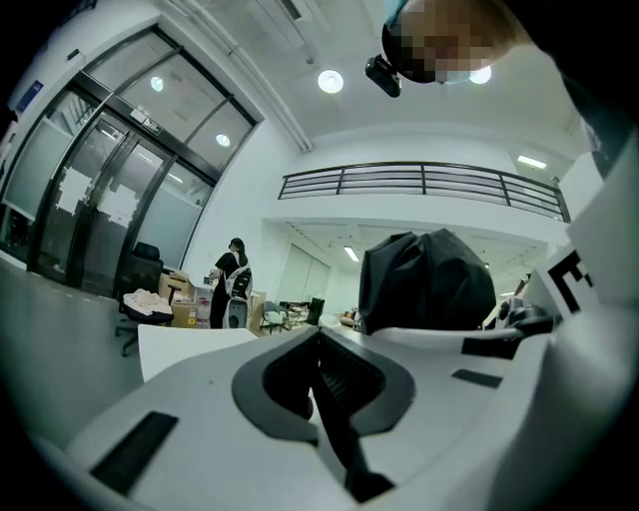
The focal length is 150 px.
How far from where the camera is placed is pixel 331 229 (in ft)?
11.627

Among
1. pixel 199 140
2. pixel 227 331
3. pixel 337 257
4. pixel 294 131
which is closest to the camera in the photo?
pixel 227 331

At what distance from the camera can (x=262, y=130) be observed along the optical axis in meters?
2.796

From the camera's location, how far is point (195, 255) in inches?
84.43

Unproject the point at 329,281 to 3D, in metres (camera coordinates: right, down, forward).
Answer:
(0.480, 1.201, 6.685)

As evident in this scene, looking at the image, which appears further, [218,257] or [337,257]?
[337,257]

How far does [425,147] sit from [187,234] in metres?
4.832

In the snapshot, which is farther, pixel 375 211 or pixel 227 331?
pixel 375 211

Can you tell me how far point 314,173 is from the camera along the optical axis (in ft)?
10.481

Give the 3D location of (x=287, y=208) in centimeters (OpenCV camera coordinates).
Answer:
(-67.3, -98.8, 303.9)

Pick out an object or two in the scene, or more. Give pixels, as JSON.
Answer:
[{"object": "umbrella", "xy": [424, 280]}]

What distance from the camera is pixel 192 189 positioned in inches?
82.98

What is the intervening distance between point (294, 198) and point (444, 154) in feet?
10.428

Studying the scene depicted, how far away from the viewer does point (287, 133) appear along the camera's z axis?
11.027 ft

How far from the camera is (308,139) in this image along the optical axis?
11.215 ft

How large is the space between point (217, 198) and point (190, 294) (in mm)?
1717

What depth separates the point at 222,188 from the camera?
238.1 centimetres

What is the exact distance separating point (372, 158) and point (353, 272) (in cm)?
461.5
